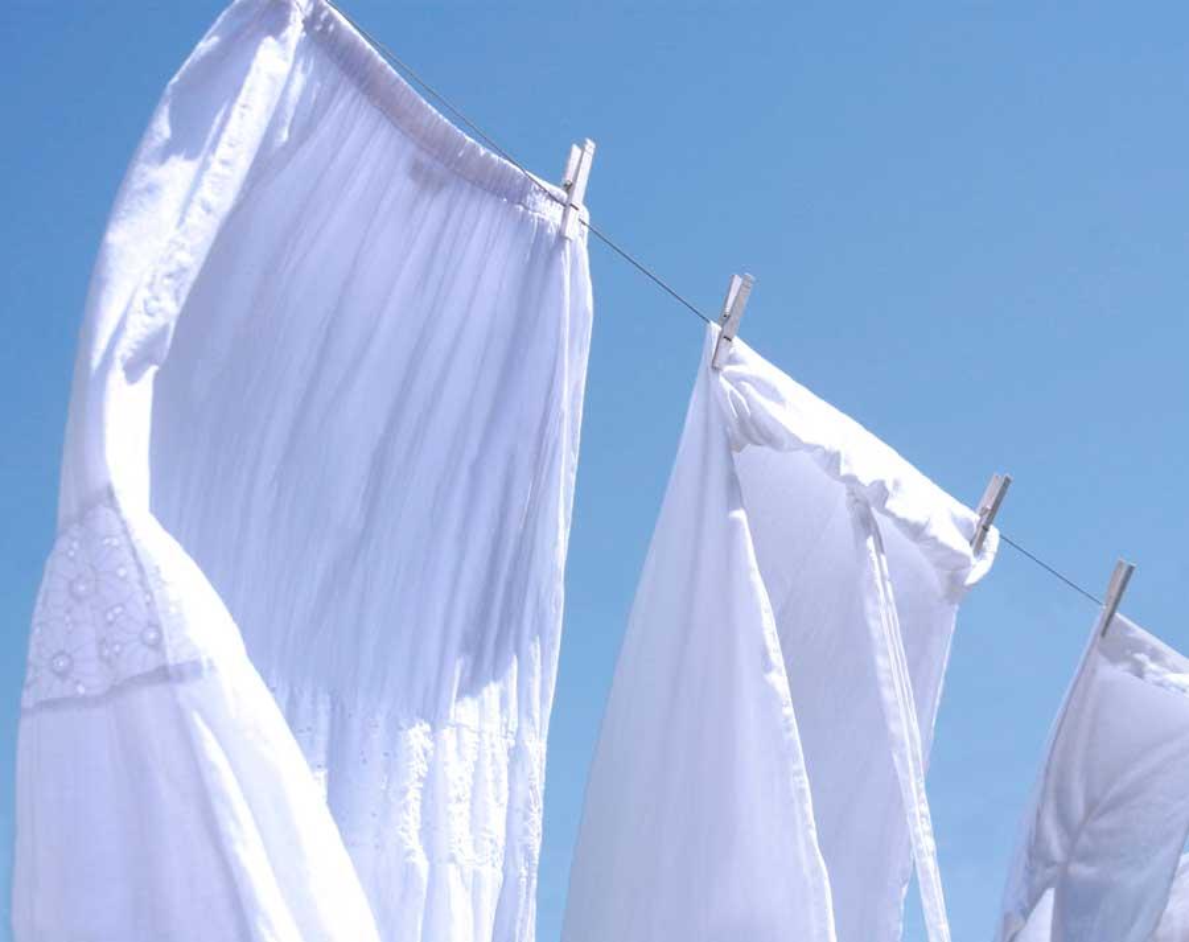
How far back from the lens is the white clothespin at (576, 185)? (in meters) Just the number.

1.79

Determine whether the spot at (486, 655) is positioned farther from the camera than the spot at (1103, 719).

No

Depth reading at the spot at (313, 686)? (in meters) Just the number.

1.54

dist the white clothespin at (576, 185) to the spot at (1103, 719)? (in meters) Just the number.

0.91

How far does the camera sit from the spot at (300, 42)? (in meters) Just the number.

1.54

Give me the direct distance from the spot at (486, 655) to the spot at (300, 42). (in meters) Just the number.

0.42

